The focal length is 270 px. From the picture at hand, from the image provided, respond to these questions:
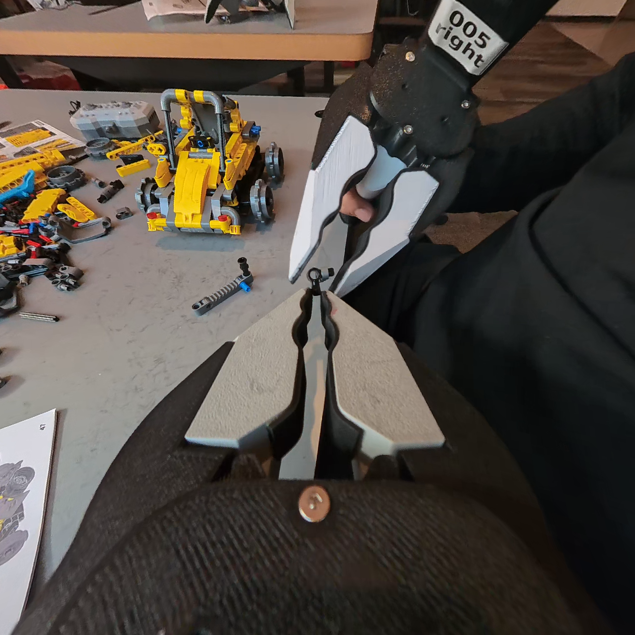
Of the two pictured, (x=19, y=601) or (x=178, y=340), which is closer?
(x=19, y=601)

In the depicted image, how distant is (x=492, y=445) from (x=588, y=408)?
3.69 inches

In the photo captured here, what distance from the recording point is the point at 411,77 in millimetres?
158

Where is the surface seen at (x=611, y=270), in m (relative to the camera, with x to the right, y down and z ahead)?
(0.143, -0.023, 0.130)

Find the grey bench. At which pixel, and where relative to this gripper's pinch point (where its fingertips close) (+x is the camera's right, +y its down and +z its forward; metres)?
[113, 343], offset (-0.152, 0.035, 0.046)

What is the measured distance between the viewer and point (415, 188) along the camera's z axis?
16.3cm

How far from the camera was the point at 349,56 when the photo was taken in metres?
0.43

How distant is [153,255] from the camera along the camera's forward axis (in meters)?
0.25

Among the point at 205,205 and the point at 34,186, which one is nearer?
the point at 205,205

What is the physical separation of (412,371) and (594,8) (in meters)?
6.38

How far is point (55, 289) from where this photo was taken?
0.23 m

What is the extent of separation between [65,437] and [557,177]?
18.73 inches

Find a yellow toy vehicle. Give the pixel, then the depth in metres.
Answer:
(202, 172), 0.240 metres

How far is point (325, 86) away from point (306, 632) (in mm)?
709

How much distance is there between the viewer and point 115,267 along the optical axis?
9.66 inches

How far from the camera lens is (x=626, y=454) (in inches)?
4.18

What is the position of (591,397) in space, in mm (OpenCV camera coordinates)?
(120, 35, 116)

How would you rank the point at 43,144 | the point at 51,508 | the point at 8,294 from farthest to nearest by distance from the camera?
the point at 43,144 → the point at 8,294 → the point at 51,508

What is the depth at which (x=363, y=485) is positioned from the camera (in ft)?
0.17
